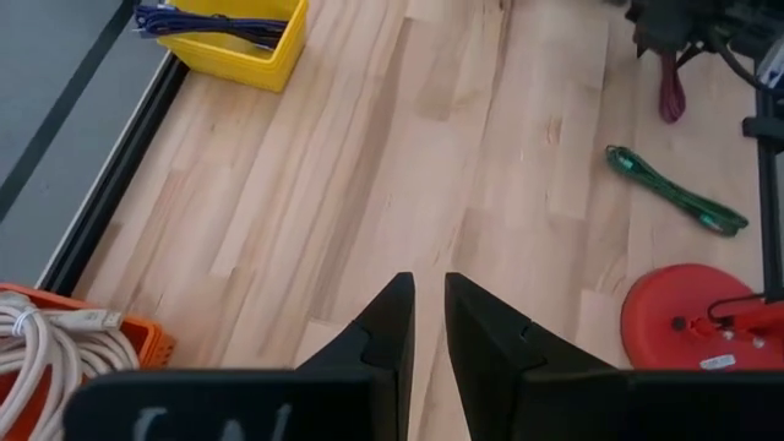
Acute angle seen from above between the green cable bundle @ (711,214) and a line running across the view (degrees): 37°
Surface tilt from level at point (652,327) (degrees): 10°
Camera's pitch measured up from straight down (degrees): 20°
